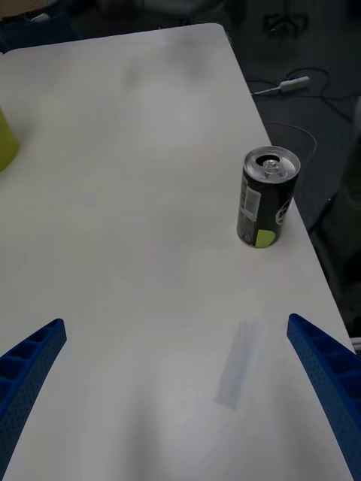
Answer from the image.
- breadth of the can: 0.050 m
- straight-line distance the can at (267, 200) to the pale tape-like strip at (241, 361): 0.153 m
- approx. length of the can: 0.112 m
